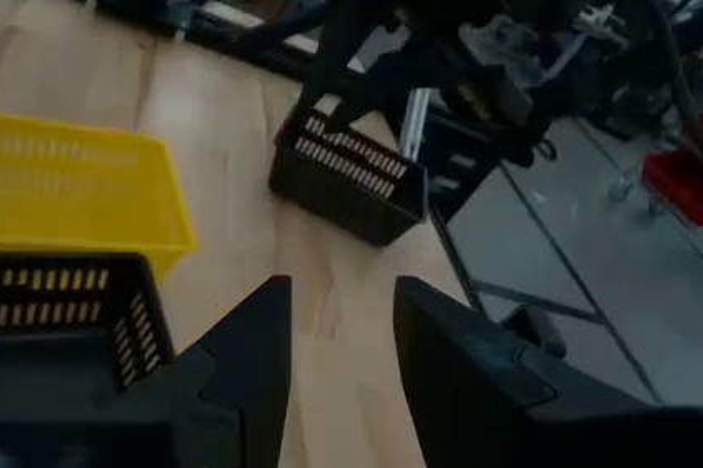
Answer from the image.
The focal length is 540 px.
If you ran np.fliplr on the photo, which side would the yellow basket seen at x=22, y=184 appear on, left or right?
Right
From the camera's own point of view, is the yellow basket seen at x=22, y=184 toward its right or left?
Left
